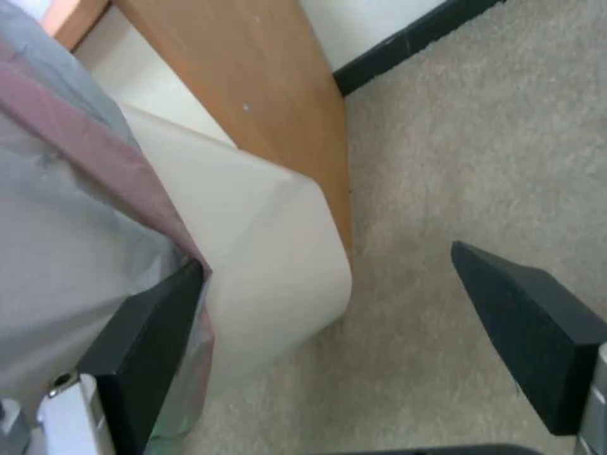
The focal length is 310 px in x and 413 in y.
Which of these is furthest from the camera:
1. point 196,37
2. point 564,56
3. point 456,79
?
point 456,79

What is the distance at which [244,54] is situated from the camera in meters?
0.359

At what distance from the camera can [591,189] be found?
0.383 m

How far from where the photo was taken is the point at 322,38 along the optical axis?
1.999 ft

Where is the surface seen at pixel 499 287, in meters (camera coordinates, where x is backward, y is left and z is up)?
(-0.098, -0.063, -0.014)

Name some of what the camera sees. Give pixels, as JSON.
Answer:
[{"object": "bin", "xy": [265, 234]}]

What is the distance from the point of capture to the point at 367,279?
50.3 cm

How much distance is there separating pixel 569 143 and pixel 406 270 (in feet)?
0.827

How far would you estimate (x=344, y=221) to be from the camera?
528mm

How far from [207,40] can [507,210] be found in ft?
1.373

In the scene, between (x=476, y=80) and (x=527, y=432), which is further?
(x=476, y=80)

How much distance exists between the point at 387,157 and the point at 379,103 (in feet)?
0.356

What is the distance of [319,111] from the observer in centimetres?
54.2

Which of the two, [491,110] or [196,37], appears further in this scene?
[491,110]

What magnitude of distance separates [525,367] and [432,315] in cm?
36.6

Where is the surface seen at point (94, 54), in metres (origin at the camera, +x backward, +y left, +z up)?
(-0.251, 0.173, 0.108)

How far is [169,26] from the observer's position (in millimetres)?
258

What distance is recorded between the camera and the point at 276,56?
436mm
